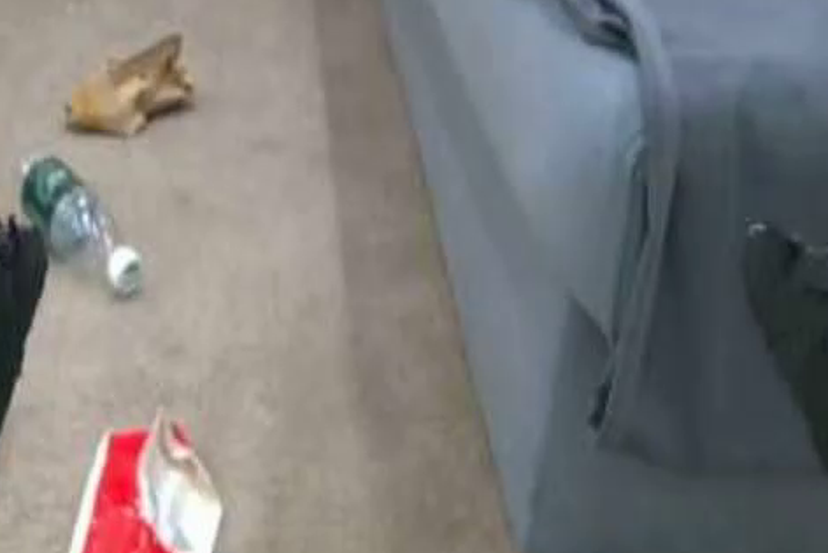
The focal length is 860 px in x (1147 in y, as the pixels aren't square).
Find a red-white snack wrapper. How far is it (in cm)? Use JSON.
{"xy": [146, 531], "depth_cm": 57.8}
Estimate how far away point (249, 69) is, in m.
1.333
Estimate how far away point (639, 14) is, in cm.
50.0
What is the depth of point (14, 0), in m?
1.474
